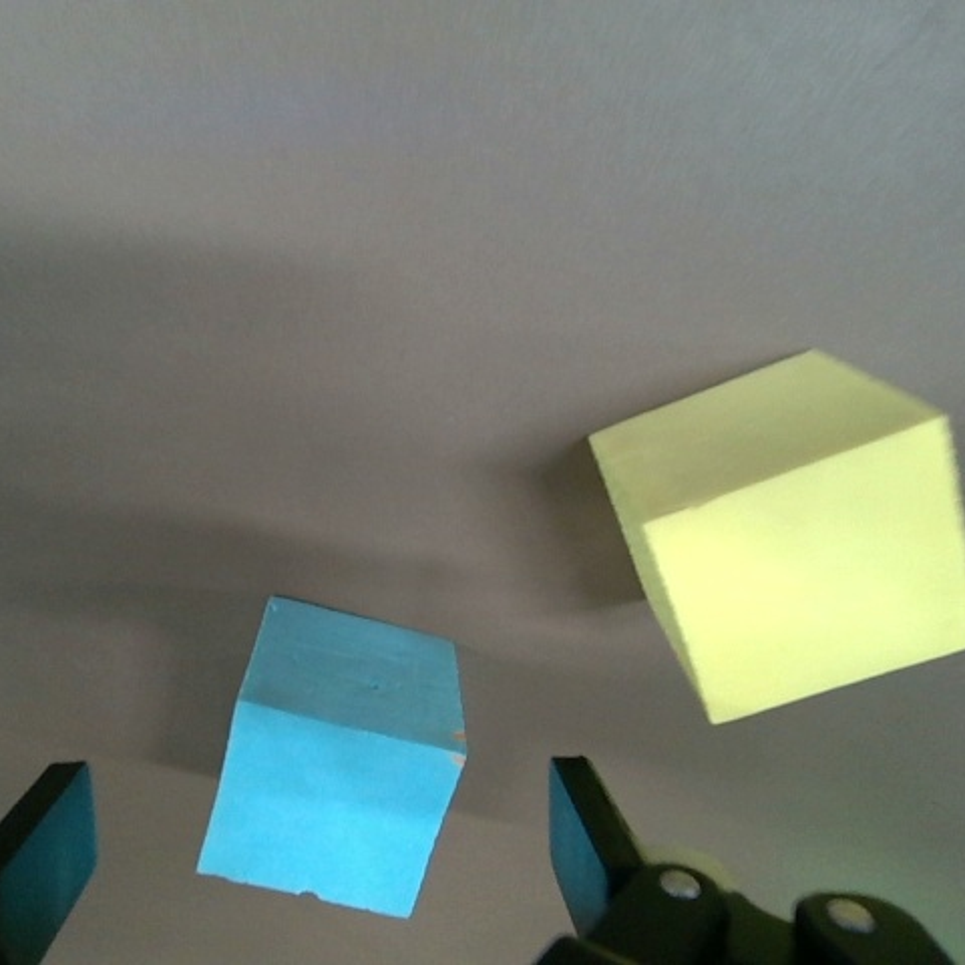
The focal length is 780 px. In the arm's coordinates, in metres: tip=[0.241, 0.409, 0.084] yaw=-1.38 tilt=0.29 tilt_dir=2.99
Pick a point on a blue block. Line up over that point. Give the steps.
Blue block: at (344, 748)
Spot straight below the gripper: (364, 567)
Gap right in the image ≈ 0.001 m
Gap up in the image ≈ -0.018 m
Image right, in the arm's axes = (cos(yaw), sin(yaw)) = (cos(-1.38), sin(-1.38)) = (0.190, -0.982)
Image up, in the arm's axes = (-sin(yaw), cos(yaw)) = (0.982, 0.190)
Move = gap right × image right + gap up × image up = 0.001 × (0.190, -0.982) + (-0.018) × (0.982, 0.190) = (-0.017, -0.004) m
New position = tip + move = (0.241, 0.409) + (-0.017, -0.004) = (0.224, 0.405) m
Length of the move = √((-0.017)² + (-0.004)²) = 0.017 m
Lined up before the move (within 0.02 m)? 0.017 < 0.02, so yes
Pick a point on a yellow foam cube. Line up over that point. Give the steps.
Yellow foam cube: at (787, 503)
Spot straight below the gripper: (364, 567)
Gap right in the image ≈ 0.097 m
Gap up in the image ≈ 0.050 m
Image right, in the arm's axes = (cos(yaw), sin(yaw)) = (cos(-1.38), sin(-1.38)) = (0.190, -0.982)
Image up, in the arm's axes = (-sin(yaw), cos(yaw)) = (0.982, 0.190)
Move = gap right × image right + gap up × image up = 0.097 × (0.190, -0.982) + 0.050 × (0.982, 0.190) = (0.068, -0.086) m
New position = tip + move = (0.241, 0.409) + (0.068, -0.086) = (0.309, 0.323) m
Length of the move = √(0.068² + (-0.086)²) = 0.110 m
Lined up before the move (within 0.02 m)? 0.110 ≥ 0.02, so no
